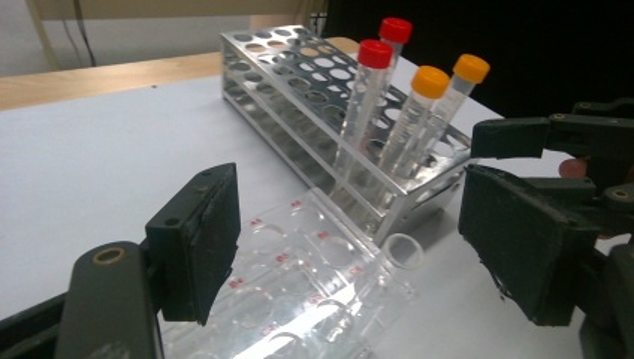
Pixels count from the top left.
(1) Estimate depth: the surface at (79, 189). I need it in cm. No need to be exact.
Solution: Roughly 24 cm.
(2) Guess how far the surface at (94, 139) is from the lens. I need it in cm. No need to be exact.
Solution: I'd say 28 cm.
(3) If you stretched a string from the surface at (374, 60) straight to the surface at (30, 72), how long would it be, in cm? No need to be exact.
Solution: Roughly 194 cm.
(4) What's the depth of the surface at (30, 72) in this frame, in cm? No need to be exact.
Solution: 150 cm.
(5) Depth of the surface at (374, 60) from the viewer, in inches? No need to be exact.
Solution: I'd say 8 in.
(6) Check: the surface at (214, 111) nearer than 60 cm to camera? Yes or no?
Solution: yes
